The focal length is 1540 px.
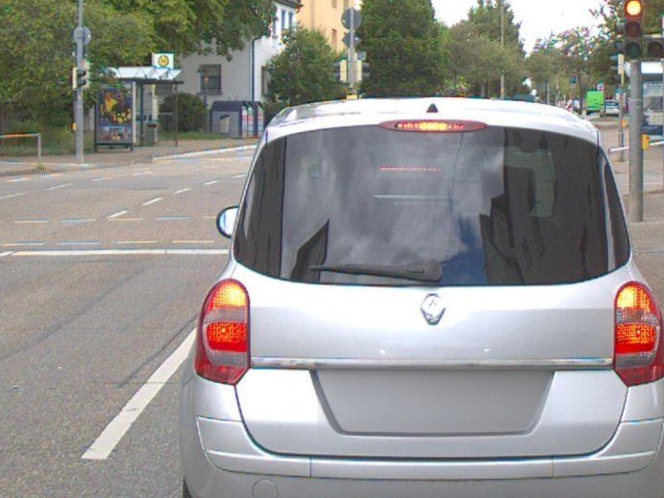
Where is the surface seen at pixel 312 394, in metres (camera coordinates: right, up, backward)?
(-0.06, -0.42, -4.78)

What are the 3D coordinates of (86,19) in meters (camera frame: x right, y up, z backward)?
(-7.95, 7.09, -50.21)

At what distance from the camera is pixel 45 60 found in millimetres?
49061

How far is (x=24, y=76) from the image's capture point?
49.5 metres

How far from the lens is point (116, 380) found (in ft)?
29.5

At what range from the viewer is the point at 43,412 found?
8.08 m

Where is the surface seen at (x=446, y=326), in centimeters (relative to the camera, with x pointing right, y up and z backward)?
(35, -23, -474)

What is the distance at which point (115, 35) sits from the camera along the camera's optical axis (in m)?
50.9

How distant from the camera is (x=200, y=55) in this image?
259ft

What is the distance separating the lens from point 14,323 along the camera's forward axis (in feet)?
37.7

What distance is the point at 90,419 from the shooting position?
7935 millimetres

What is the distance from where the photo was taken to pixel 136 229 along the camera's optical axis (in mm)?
20945

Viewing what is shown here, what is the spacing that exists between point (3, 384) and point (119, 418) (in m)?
1.31

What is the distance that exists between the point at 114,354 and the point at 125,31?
43.6 meters
